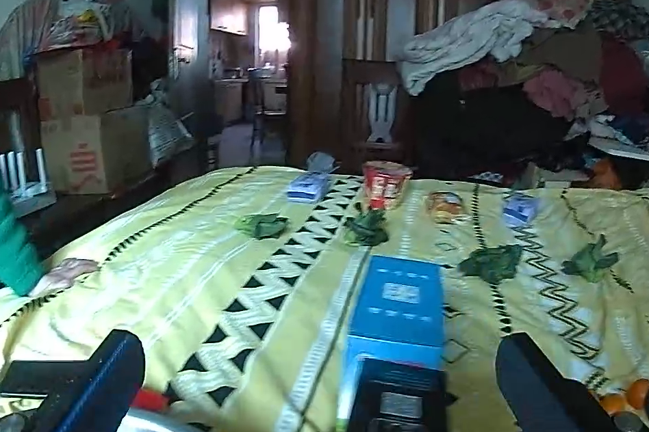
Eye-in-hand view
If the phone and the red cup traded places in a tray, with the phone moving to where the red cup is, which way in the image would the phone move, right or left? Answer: right
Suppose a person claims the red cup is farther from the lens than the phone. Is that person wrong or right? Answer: right
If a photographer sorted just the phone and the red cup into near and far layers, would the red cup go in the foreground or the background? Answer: the background
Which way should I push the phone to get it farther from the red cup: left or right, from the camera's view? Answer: left
